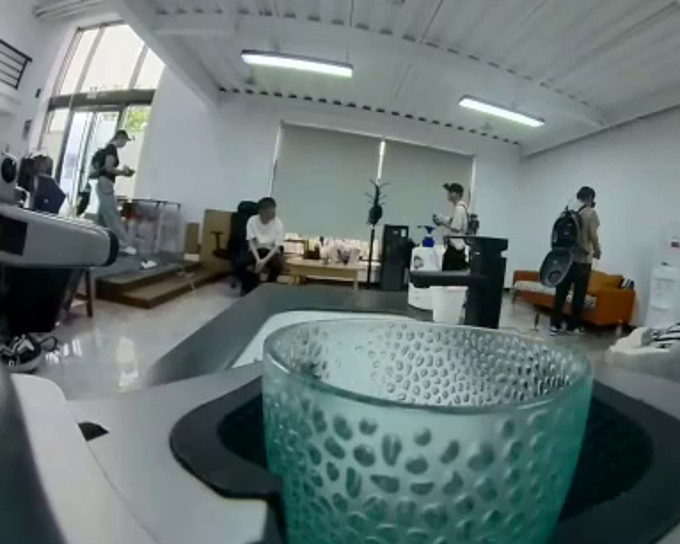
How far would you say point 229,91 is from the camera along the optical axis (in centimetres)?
385.8

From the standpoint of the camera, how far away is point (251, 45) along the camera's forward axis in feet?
8.232

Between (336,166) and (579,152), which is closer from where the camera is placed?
(579,152)

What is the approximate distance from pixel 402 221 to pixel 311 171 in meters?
1.746

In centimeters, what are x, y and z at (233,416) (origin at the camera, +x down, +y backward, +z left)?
(4.3, -8.0, 3.4)

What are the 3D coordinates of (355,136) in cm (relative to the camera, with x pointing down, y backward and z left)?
(-227.0, -420.0, -17.8)

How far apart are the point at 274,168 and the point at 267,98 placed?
46.35 inches

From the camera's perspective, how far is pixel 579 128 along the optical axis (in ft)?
8.027

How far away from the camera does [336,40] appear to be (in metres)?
2.048

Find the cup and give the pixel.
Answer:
[426, 491]

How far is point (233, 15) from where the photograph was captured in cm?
193.9

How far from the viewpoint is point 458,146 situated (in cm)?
402.2

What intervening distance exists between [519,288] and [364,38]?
3.812 metres

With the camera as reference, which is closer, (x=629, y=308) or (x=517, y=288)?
(x=629, y=308)

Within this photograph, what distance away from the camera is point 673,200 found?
1.312 meters

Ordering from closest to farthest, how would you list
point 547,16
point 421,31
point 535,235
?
1. point 547,16
2. point 421,31
3. point 535,235

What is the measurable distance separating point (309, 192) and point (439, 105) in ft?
8.156

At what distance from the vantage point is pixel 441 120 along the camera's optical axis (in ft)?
12.095
